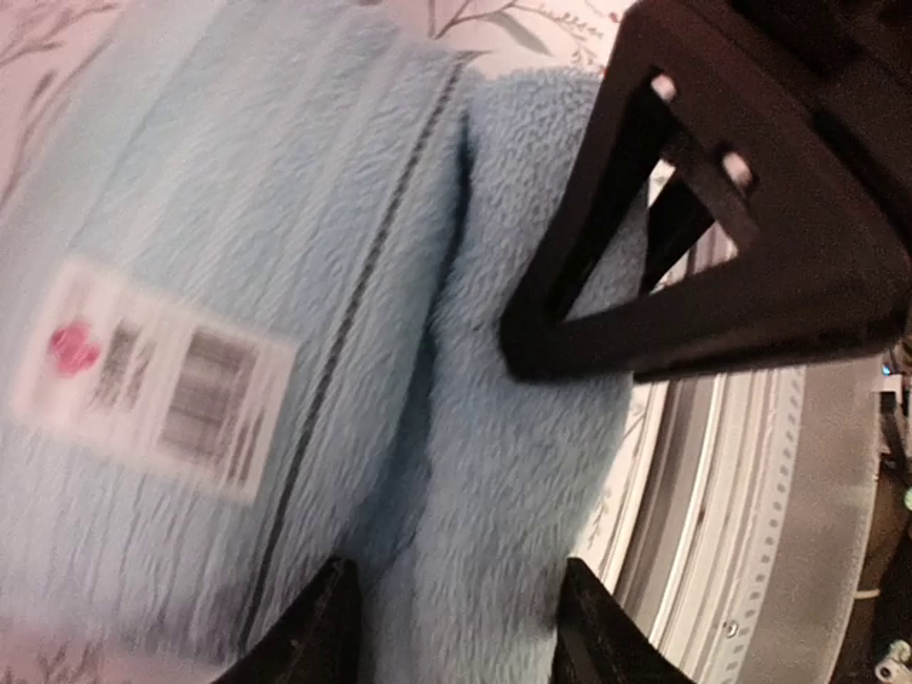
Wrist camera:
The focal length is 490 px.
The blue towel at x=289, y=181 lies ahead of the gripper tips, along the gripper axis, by 1.8 inches.
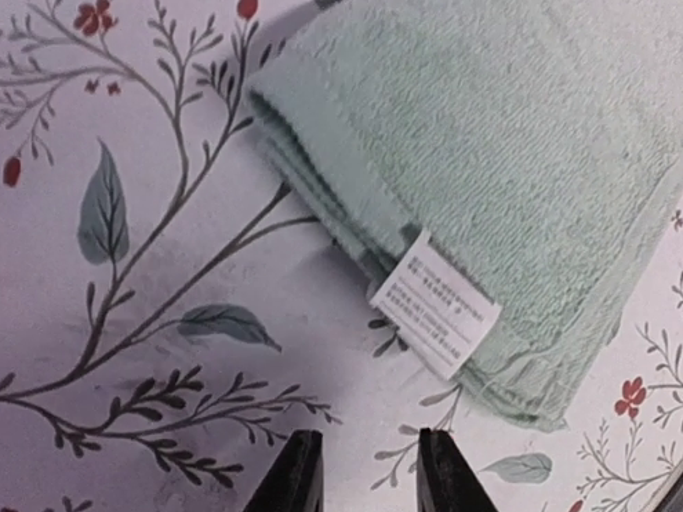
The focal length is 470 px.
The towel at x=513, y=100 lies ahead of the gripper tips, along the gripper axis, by 3.1 inches.
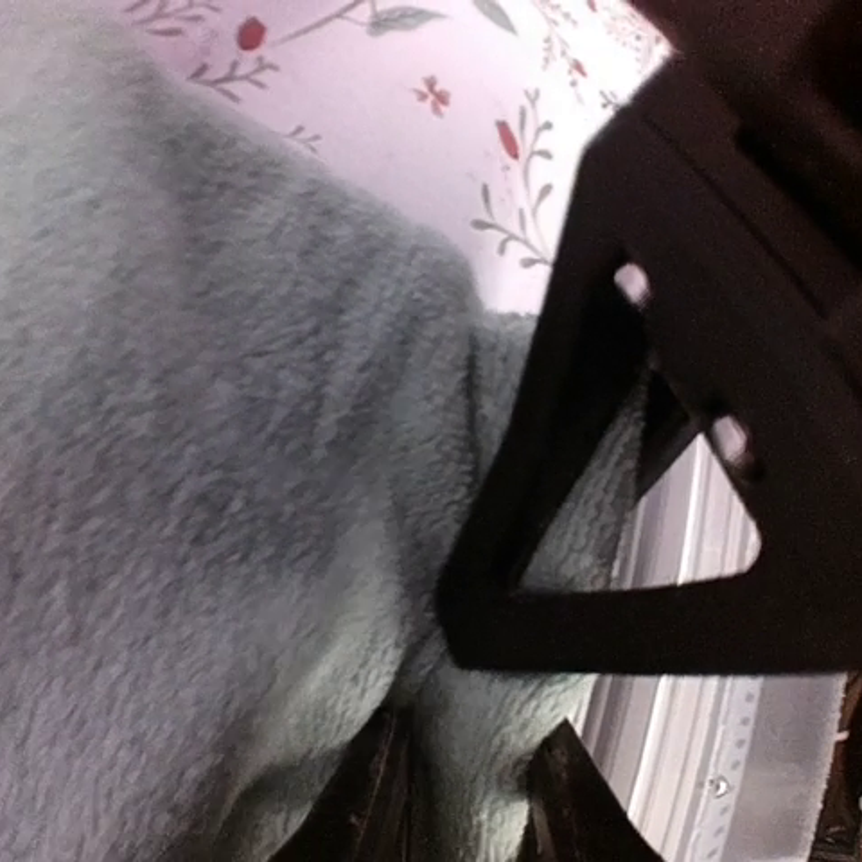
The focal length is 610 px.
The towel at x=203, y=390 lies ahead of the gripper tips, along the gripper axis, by 0.3 inches.
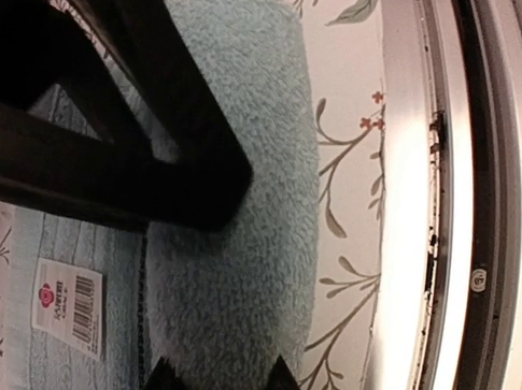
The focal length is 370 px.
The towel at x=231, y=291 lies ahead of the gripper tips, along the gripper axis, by 0.2 inches.
